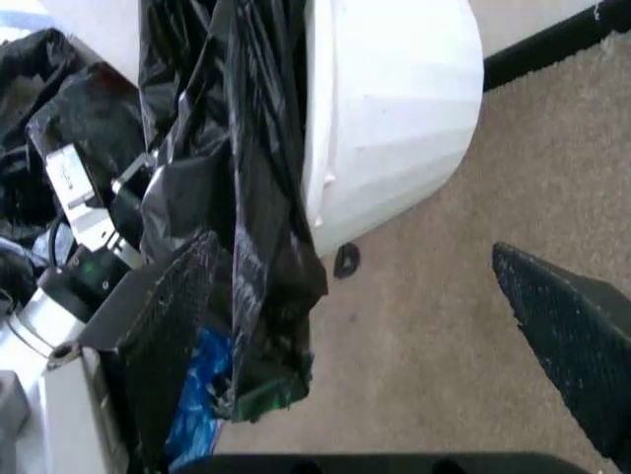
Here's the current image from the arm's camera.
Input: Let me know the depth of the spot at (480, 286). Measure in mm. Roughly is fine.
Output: Around 489 millimetres.
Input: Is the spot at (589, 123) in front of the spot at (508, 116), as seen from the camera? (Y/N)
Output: Y
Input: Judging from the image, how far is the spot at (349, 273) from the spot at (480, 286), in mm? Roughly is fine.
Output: About 249 millimetres, straight-line.
